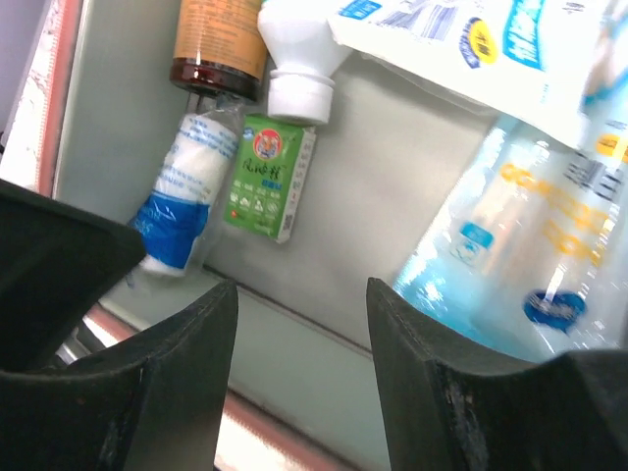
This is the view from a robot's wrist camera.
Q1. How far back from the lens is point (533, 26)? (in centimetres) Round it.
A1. 14

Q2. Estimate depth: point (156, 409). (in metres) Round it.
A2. 0.07

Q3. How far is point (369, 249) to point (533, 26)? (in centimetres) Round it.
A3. 11

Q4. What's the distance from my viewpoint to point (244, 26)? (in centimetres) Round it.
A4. 17

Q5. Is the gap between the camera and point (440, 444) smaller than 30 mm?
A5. No

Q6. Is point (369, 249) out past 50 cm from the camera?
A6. No

